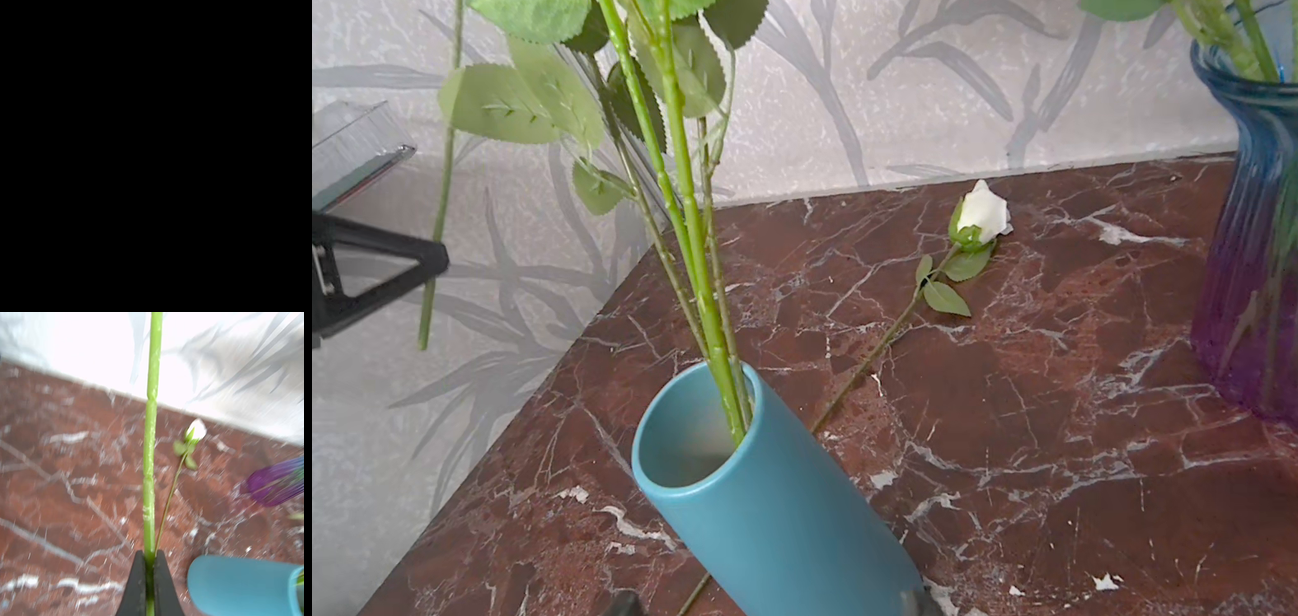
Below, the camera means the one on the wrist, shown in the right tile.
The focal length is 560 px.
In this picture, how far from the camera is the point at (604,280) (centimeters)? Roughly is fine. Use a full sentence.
Looking through the camera, the point at (604,280) is about 93 centimeters away.
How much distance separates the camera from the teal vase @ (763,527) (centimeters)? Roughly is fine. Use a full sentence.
Along the camera's viewing axis, the teal vase @ (763,527) is 25 centimeters out.
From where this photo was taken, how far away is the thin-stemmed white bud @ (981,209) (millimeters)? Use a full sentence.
The distance between the lens and the thin-stemmed white bud @ (981,209) is 554 millimeters.
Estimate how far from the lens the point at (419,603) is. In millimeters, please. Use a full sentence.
The point at (419,603) is at a depth of 573 millimeters.
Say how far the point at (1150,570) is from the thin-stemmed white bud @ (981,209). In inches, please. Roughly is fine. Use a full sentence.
The point at (1150,570) and the thin-stemmed white bud @ (981,209) are 12 inches apart.
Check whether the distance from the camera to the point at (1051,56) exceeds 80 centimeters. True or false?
false
